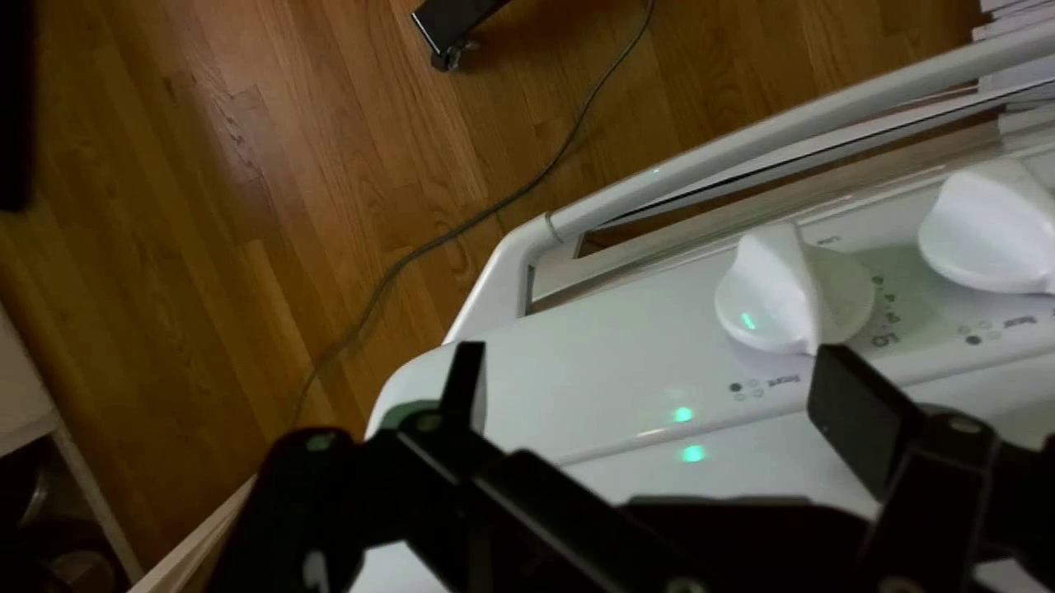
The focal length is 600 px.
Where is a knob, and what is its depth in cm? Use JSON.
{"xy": [796, 293], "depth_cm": 19.0}
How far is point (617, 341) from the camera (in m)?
0.239
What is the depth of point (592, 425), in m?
0.210
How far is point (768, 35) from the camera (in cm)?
98.1
